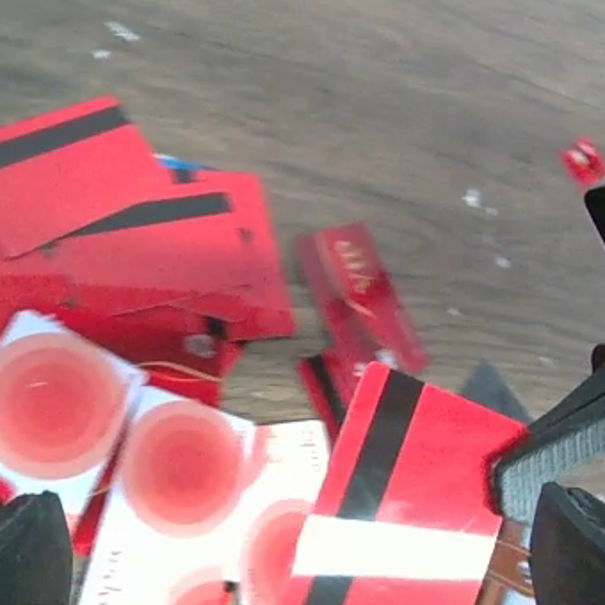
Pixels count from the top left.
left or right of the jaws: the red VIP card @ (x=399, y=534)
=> right
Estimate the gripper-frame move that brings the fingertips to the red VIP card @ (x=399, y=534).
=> 2.6 cm to the right, 6.8 cm down and 6.7 cm forward.
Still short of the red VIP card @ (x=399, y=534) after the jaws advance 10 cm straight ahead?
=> No.
